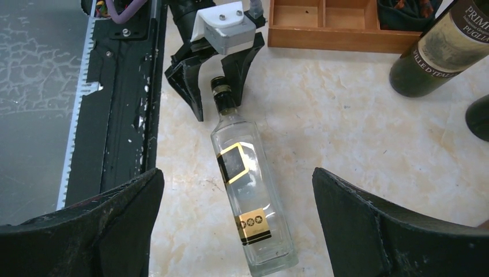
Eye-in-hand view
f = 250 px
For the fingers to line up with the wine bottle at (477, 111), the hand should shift 36 cm to the right.
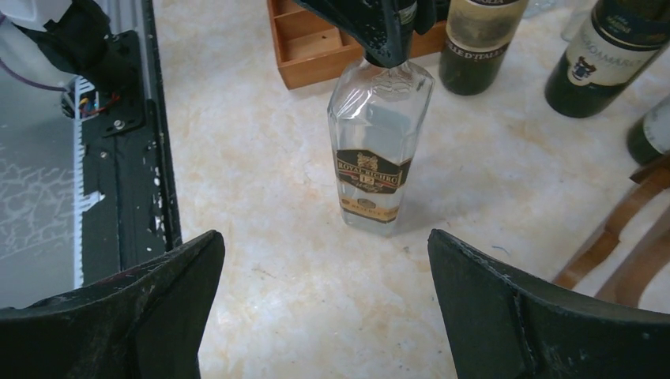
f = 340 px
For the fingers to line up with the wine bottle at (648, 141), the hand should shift 33 cm to the right.
